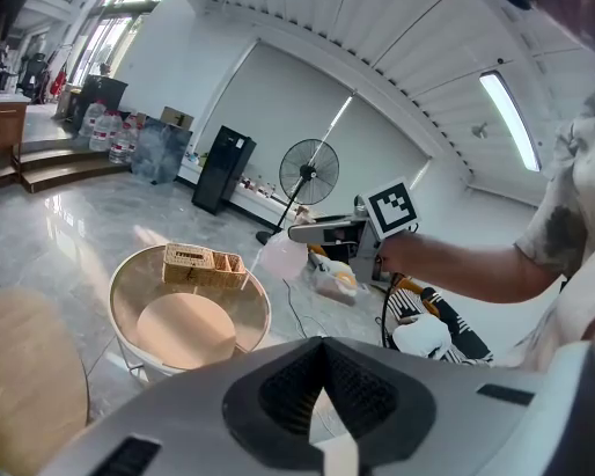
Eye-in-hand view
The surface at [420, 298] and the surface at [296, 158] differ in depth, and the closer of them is the surface at [296, 158].
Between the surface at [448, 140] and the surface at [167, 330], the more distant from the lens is the surface at [448, 140].
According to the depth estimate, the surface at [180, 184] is 2.66 m from the camera.
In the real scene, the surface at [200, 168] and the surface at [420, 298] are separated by 4.33 m, point to point.
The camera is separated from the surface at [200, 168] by 2.68 m.
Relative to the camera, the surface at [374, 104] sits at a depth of 2.39 m.
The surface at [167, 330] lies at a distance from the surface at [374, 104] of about 3.70 m.
